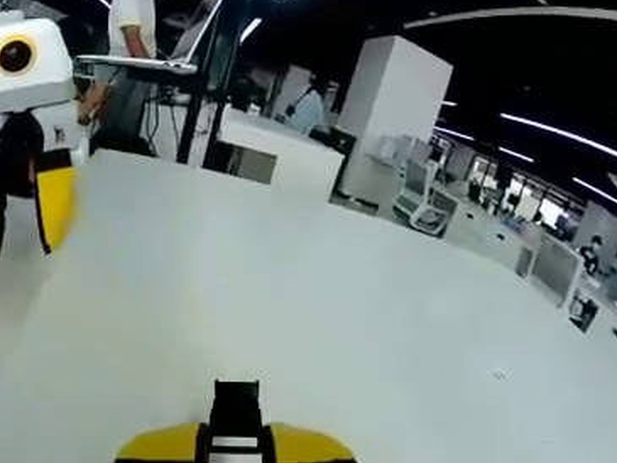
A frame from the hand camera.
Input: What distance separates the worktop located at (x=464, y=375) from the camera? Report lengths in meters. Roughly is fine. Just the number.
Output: 0.28
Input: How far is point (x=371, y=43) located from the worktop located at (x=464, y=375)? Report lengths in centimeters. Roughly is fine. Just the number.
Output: 552
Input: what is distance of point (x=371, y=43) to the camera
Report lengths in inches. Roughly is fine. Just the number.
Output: 191
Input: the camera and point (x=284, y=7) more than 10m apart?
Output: No.
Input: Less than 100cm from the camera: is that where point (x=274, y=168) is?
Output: No.
